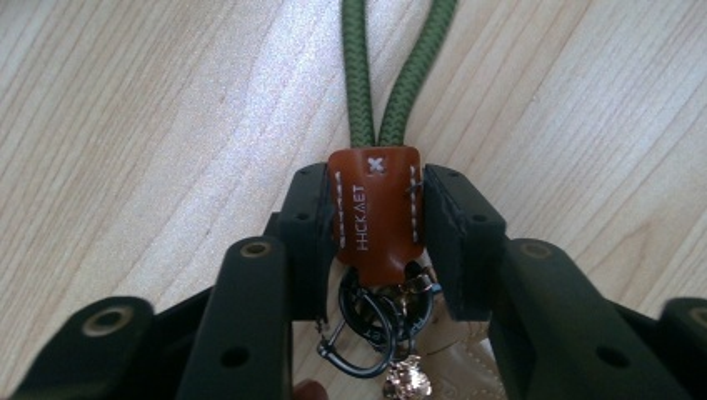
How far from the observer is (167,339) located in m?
0.064

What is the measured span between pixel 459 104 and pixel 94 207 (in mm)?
115

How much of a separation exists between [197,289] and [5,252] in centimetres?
5.9

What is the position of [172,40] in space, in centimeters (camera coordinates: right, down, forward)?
(-5.2, -4.6, 10.4)

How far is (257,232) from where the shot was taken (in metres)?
0.112

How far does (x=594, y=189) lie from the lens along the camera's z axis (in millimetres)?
112

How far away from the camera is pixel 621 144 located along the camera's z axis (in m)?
0.111

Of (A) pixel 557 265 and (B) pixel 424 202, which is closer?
(A) pixel 557 265

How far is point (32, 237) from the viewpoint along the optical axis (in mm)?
110

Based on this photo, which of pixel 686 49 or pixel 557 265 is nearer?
pixel 557 265

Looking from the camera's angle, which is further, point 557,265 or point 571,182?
point 571,182

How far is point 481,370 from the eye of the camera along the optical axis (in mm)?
115

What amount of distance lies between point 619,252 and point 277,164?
112 millimetres

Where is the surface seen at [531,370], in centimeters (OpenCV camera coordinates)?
(3.1, 3.0, 6.2)

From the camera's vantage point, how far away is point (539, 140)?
11.0 centimetres

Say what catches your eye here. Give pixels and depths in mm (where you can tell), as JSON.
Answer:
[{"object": "doubled green cord", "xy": [409, 82]}, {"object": "small shiny charm", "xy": [409, 380], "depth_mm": 97}]

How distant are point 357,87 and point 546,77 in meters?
0.057

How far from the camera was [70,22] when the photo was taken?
102 mm
